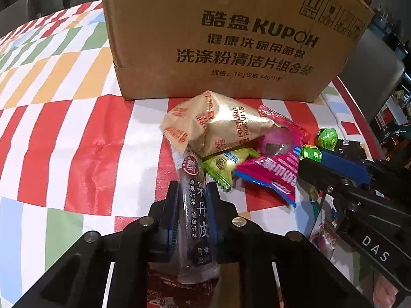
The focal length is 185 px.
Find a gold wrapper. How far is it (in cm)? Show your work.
Location: (219, 125)
Endpoints: (206, 90), (230, 148)
Span in the image = sqrt((230 - 206)^2 + (148 - 90)^2) = 63 px
Real span ≈ 4.1 cm
Depth = focal length * real span / span in the image = 185 * 4.1 / 63 = 12.0 cm
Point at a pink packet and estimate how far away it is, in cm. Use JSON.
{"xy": [270, 173], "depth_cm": 11.8}
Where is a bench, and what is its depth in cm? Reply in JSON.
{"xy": [45, 152], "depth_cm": 13.3}
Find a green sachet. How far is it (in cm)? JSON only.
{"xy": [222, 166], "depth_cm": 12.7}
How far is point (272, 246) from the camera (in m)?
0.062
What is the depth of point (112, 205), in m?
0.120
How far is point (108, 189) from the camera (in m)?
0.126
